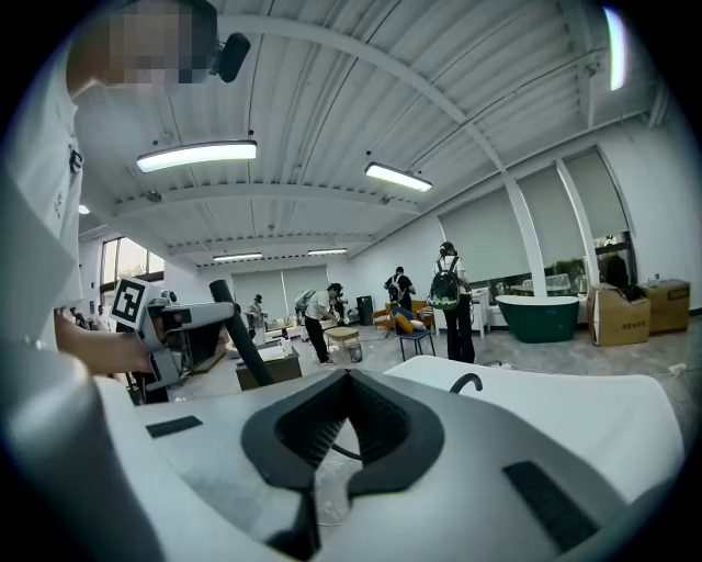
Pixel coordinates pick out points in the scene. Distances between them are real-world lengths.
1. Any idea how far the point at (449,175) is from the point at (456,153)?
554 mm
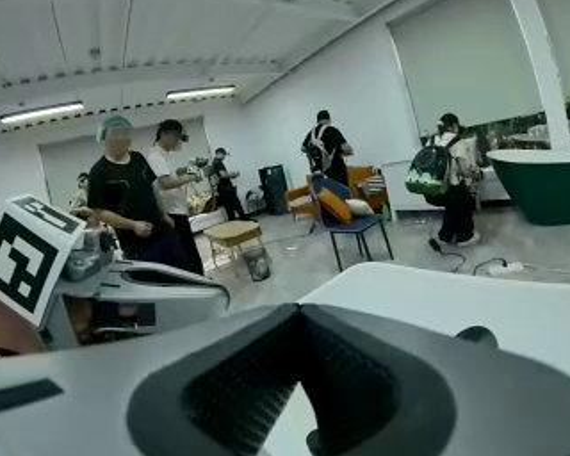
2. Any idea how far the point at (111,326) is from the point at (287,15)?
3532 mm
